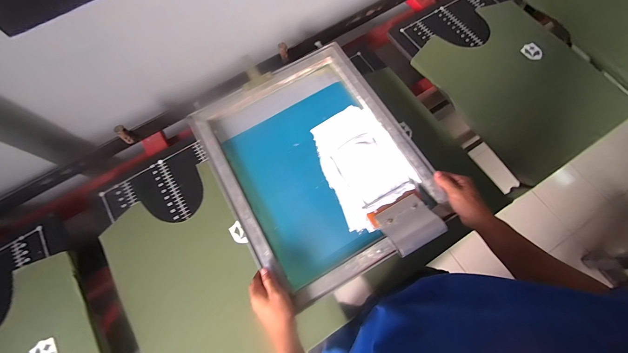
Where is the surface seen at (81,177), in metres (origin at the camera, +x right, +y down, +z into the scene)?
(-0.707, 0.004, 0.815)

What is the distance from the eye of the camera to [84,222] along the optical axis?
0.70 meters

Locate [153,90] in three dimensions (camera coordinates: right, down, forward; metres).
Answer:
(-0.464, -0.248, 0.773)

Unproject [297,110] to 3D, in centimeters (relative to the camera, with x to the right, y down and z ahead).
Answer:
(-4.3, -16.9, 68.5)

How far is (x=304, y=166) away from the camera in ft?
2.05

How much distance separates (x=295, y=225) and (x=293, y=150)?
0.18m

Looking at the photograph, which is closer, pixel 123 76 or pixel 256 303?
pixel 256 303

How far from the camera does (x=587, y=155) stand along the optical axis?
4.574 feet

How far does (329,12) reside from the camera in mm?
838

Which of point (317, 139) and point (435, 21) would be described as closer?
point (317, 139)

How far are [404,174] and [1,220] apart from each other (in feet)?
3.43

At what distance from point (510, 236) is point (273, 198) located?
1.510ft

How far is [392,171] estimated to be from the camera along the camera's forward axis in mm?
605

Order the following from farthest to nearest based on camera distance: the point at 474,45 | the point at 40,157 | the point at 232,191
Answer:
the point at 474,45 → the point at 40,157 → the point at 232,191

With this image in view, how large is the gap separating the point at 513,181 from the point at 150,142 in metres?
0.98

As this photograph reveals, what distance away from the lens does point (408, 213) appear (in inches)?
21.42

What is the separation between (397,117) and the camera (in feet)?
2.55

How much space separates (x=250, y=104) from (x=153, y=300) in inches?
19.71

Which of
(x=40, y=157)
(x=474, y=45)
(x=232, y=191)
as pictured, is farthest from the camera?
(x=474, y=45)

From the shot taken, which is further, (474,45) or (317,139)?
(474,45)

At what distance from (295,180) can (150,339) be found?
17.74 inches

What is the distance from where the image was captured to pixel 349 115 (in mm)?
658

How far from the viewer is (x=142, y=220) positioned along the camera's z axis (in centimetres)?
64.9
